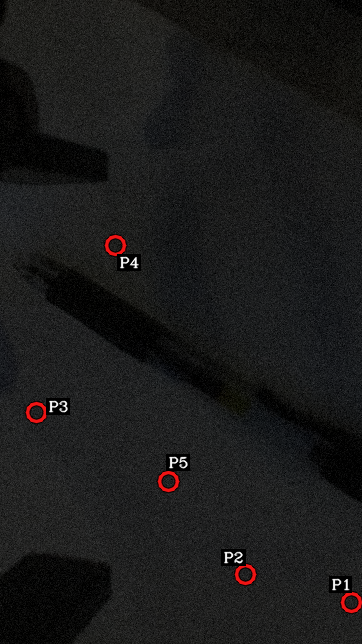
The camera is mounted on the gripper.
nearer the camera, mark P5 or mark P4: mark P4
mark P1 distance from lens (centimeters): 24.3
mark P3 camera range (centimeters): 27.3
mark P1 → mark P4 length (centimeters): 14.1
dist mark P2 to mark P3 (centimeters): 9.7
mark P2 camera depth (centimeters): 26.2
